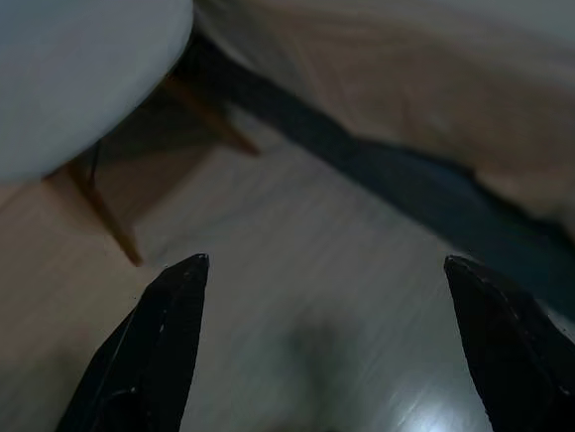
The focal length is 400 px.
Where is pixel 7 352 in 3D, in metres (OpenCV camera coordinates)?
(-0.608, 0.295, 0.892)

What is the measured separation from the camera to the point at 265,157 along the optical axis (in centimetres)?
93.1

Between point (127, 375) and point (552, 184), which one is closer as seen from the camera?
point (127, 375)

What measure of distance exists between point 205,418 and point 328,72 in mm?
633

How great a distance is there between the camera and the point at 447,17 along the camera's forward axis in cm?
38.2

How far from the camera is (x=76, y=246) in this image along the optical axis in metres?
0.952

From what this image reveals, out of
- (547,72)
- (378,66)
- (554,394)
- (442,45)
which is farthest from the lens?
(378,66)

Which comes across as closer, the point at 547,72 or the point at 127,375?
the point at 127,375

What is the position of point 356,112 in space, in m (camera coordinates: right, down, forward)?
(0.101, -0.152, 0.593)

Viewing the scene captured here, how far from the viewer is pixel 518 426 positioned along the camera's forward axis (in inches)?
2.97

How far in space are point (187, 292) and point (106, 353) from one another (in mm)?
23

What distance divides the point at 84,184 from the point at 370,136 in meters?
0.509

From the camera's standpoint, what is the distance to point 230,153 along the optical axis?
96.1 centimetres

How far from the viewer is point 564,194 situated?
40.6 cm

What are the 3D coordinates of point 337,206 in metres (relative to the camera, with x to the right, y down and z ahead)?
(0.105, -0.021, 0.849)

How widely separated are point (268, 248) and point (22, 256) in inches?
23.84

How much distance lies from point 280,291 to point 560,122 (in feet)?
1.891

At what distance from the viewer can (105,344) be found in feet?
0.246

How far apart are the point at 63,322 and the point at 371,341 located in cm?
65.5

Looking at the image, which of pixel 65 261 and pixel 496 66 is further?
pixel 65 261

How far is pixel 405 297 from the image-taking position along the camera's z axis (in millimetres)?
745

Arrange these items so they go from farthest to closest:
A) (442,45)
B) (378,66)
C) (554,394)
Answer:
(378,66)
(442,45)
(554,394)

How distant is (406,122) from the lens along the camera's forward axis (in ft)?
1.713
